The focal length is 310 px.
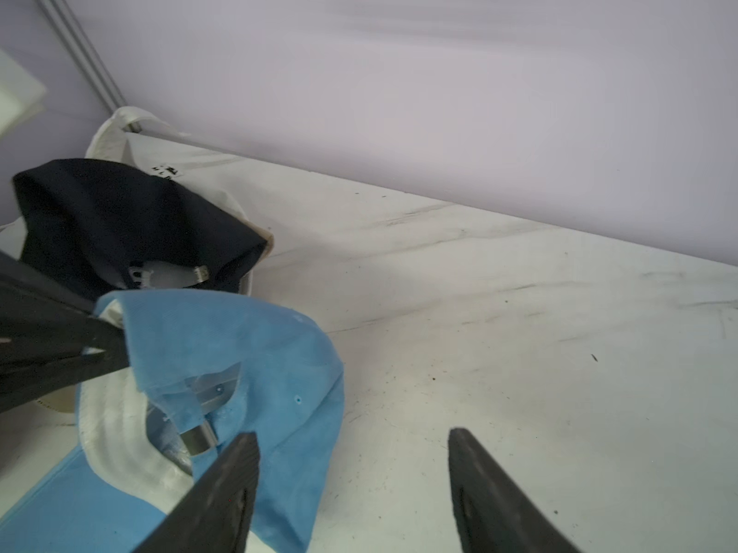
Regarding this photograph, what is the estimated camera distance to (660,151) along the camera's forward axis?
0.365m

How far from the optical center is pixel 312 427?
204 millimetres

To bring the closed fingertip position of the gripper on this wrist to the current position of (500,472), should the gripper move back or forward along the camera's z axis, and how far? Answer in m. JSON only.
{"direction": "back", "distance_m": 0.019}

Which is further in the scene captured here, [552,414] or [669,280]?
[669,280]

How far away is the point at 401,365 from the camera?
350 mm

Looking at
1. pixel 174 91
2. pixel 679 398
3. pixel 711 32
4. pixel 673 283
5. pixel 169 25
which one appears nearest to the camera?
pixel 711 32

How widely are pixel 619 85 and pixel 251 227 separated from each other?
1.376 feet

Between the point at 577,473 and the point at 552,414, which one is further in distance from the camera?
the point at 552,414

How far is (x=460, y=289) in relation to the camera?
40.4cm

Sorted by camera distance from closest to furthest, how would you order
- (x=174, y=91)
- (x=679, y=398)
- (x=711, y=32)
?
1. (x=711, y=32)
2. (x=679, y=398)
3. (x=174, y=91)

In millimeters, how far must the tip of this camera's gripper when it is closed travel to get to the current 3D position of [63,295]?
140

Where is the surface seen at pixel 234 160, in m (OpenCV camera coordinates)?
(-0.252, -0.202, 0.556)

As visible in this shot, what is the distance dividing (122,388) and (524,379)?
351 millimetres

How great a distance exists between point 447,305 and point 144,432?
319 millimetres

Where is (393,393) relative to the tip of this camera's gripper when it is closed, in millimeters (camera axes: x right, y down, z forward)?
(30, 67, 237)

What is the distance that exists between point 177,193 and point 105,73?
45.3 cm

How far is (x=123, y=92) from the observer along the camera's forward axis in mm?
591

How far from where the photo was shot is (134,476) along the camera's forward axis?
165mm

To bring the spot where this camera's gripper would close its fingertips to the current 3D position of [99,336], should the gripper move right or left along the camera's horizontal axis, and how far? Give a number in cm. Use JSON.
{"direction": "left", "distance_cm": 11.7}

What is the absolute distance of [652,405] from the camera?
33.0cm

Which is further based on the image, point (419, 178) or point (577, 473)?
point (419, 178)

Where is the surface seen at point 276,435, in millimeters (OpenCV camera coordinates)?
(-56, 89, 185)

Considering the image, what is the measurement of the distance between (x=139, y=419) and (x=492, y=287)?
37.5 centimetres

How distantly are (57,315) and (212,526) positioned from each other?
0.384ft

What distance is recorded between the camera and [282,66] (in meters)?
0.437

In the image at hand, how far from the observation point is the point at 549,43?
324 mm

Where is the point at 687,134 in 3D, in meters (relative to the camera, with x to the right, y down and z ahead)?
(0.333, -0.139, 0.345)
